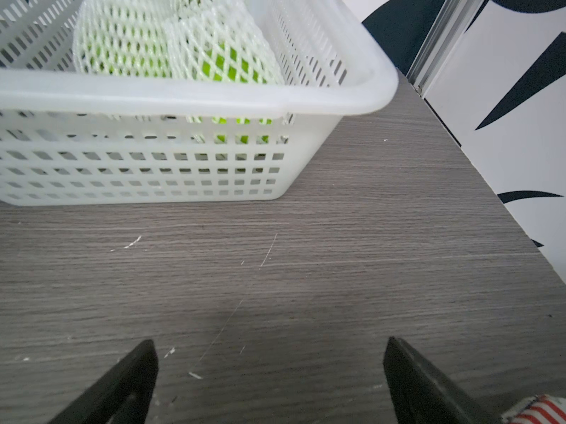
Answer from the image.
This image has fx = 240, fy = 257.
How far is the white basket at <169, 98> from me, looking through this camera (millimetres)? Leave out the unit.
83
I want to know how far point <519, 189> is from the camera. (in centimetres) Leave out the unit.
29.6
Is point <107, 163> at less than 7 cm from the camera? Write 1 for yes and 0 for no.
0
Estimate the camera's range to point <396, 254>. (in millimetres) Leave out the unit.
186
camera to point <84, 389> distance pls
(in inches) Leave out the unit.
4.4
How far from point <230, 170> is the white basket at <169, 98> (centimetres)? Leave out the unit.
6.9
